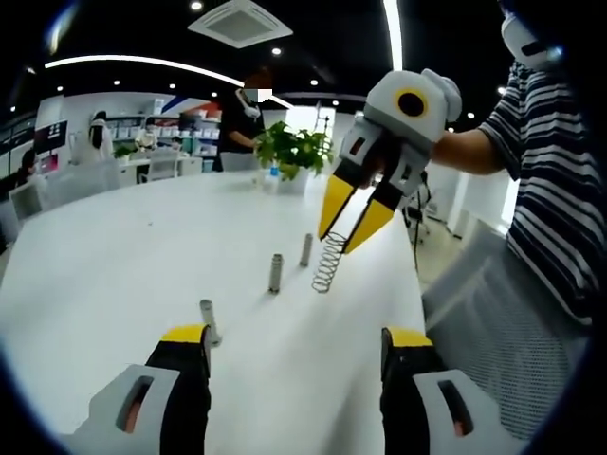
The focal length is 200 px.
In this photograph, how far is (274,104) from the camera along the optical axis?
4.893 metres

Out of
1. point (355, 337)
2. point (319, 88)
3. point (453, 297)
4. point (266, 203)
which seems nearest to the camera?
point (355, 337)

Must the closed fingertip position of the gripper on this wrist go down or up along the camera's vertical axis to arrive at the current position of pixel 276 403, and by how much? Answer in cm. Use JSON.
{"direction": "down", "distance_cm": 8.5}

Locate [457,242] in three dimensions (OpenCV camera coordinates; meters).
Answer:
(3.384, 0.158, 3.380)

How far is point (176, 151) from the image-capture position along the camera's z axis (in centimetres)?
220.1

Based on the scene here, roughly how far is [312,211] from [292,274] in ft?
1.267

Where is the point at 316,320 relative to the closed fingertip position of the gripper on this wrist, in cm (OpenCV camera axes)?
(1.5, 4.7, 11.5)

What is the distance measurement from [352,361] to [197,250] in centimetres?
30.6

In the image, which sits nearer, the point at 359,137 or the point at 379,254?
the point at 359,137

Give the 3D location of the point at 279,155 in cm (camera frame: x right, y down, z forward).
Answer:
(-9.7, -35.3, 84.8)

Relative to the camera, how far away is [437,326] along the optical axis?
0.232 m

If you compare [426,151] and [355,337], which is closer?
[426,151]

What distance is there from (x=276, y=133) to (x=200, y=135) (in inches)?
161.21

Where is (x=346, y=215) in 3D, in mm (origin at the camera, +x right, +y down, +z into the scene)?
(157, -66, 677)

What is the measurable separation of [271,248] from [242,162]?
4.014 feet

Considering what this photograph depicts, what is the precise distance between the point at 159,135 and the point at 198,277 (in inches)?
192.21

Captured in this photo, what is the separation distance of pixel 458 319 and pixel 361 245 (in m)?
0.288

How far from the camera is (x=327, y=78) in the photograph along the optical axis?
11.191 feet

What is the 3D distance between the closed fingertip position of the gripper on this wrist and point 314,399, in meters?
0.089

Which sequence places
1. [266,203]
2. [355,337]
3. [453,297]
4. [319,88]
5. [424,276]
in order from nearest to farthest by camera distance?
[355,337] → [453,297] → [266,203] → [424,276] → [319,88]

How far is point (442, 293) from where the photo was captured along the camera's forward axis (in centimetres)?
26.4

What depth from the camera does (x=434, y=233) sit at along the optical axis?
142.52 inches

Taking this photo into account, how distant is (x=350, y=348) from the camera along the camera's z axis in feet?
0.636

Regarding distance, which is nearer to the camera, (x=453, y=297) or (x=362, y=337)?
(x=362, y=337)

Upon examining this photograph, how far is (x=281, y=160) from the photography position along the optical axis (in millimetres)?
850

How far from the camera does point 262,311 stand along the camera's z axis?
0.232 m

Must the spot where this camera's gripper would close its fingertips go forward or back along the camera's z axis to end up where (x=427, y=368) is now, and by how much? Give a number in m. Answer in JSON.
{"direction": "back", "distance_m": 0.058}
